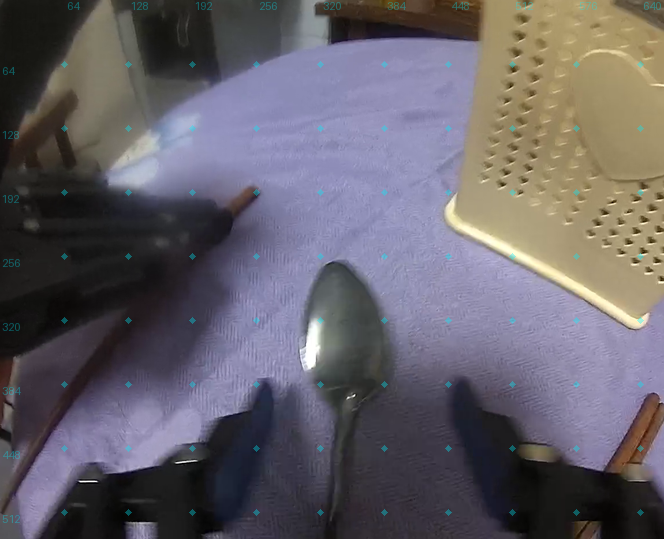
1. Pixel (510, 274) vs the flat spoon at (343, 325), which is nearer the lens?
the flat spoon at (343, 325)
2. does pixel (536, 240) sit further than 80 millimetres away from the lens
yes
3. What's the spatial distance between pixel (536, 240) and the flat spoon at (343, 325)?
105 millimetres
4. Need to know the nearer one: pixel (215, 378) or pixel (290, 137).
pixel (215, 378)
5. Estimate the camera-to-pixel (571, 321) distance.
146 millimetres
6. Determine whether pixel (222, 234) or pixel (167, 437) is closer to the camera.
pixel (167, 437)
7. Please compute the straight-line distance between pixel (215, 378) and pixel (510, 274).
150 millimetres
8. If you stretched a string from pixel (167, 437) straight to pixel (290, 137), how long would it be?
208 millimetres
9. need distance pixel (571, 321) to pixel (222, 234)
182 millimetres
